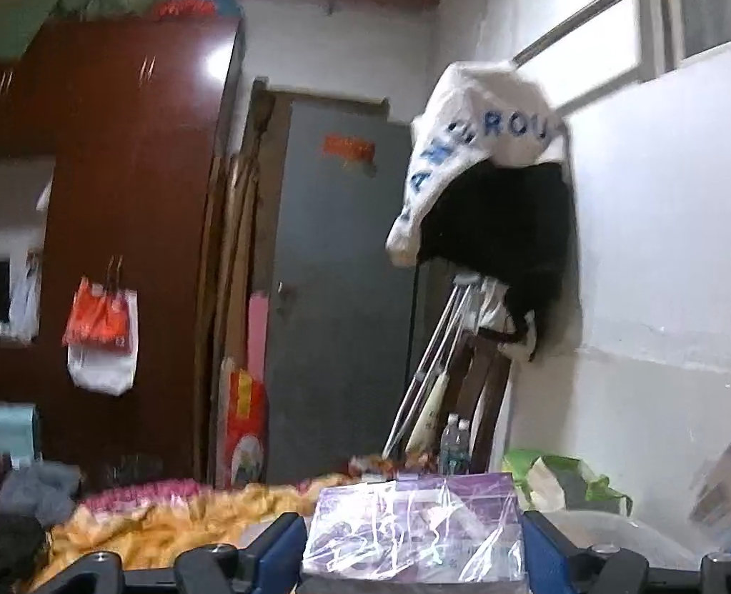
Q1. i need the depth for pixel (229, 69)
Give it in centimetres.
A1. about 234.6 cm

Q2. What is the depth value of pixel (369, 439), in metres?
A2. about 2.723 m

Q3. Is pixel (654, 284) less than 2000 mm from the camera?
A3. yes

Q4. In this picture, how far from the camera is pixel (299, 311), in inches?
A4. about 105.9 in

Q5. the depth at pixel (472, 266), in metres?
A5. about 1.350 m

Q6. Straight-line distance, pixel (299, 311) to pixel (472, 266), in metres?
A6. about 1.477 m

